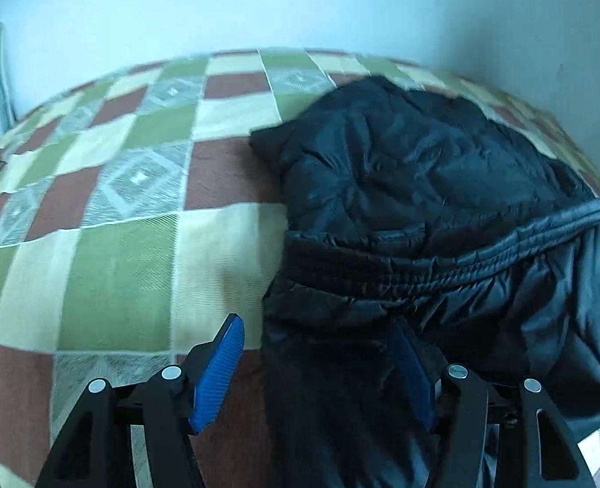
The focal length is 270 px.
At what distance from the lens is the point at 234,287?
16.5cm

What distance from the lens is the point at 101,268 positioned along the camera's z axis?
168 millimetres

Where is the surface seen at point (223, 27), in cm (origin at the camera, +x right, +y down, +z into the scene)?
(-17.5, -47.2, 44.1)

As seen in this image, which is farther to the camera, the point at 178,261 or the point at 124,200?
the point at 124,200

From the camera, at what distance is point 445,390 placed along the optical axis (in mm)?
65

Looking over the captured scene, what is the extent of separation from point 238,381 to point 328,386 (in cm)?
5.0

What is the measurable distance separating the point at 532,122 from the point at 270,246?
0.60 m

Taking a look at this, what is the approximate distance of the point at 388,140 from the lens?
8.20 inches

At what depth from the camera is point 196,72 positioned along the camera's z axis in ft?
1.30

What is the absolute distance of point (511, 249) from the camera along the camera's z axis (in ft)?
0.41

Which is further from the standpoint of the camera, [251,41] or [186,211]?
[251,41]

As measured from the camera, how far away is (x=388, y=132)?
213 millimetres

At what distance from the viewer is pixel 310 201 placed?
176mm

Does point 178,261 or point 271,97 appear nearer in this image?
point 178,261

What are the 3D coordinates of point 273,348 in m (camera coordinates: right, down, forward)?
(-0.014, 0.054, 0.135)

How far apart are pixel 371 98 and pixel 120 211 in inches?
10.64

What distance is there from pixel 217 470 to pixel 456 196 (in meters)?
0.23
